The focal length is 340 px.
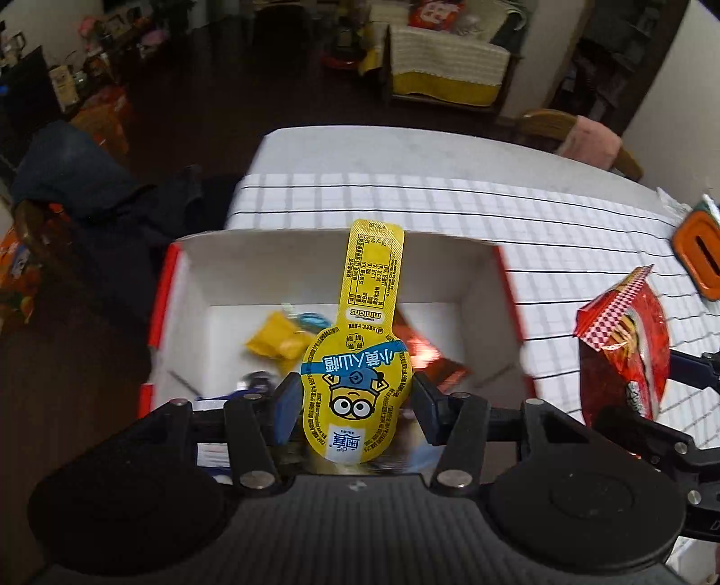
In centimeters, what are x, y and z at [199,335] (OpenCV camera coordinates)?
(-15.8, 3.3, 31.5)

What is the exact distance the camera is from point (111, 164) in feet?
1.694

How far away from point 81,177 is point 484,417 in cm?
71.2

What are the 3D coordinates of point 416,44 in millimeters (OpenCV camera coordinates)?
(320, -1373, 1390)

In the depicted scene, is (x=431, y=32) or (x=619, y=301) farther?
(x=431, y=32)

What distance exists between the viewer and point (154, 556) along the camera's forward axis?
0.034 m

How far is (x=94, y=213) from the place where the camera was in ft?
1.624

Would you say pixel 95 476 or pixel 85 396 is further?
pixel 85 396

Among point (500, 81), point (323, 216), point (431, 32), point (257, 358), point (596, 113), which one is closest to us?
point (257, 358)

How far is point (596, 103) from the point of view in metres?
2.069

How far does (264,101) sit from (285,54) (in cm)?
87.4

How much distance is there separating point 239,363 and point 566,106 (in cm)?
359.9

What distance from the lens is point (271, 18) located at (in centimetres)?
243.6

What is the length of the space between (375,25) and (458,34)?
1.790 ft

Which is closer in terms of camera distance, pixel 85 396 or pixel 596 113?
pixel 85 396

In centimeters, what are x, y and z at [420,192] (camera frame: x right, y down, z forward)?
(9.3, -15.9, 46.6)

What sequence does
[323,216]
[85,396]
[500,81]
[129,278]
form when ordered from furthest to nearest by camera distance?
[500,81] → [85,396] → [129,278] → [323,216]

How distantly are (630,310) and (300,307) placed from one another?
12.02 inches

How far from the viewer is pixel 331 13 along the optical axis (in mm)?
2773

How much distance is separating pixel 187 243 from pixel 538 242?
1.513ft

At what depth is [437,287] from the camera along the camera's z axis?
36.0 centimetres

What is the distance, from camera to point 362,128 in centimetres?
53.3

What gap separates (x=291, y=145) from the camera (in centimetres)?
49.4
